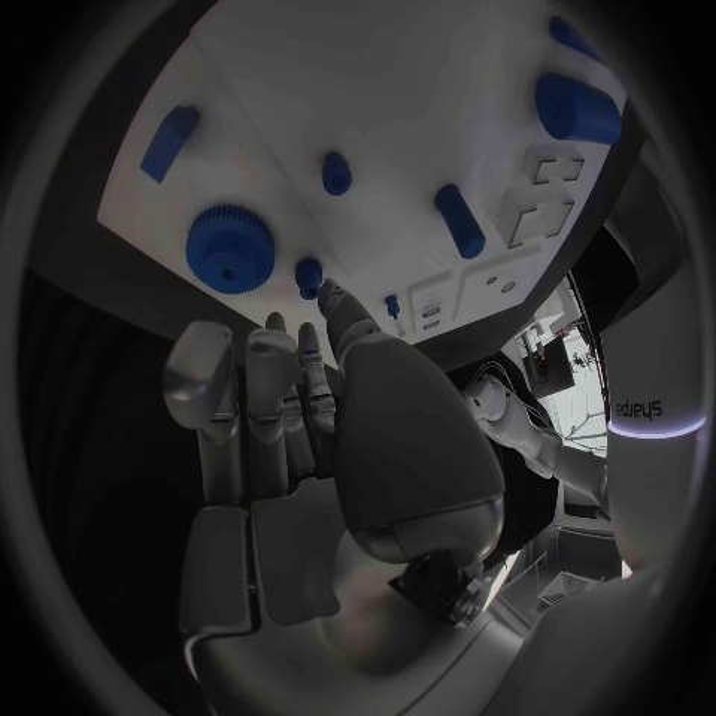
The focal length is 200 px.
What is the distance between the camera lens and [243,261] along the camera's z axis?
10.7cm

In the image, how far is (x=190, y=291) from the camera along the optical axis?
13.6 centimetres

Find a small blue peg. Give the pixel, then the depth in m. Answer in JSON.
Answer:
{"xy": [309, 273], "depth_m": 0.142}

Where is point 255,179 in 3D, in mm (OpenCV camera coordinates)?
(-54, -78, 85)

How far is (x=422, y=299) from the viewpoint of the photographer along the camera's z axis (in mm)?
218

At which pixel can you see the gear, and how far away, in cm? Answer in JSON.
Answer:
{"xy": [225, 246], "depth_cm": 9.7}

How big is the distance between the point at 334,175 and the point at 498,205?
0.474 feet

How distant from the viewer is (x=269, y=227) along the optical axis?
4.46 inches

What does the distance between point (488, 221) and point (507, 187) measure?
1.25 inches

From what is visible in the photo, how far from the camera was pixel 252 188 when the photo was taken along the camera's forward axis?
0.089 m

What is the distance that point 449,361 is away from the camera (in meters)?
0.570

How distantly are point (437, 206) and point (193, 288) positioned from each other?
19.5 cm

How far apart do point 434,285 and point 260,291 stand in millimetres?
174

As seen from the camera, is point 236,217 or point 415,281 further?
point 415,281

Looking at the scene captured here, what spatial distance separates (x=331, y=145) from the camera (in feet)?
0.234

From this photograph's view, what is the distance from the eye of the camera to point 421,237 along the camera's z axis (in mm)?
131

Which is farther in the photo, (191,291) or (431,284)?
(431,284)

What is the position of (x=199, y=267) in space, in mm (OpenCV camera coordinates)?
(-104, -48, 104)

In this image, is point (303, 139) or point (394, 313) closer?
point (303, 139)
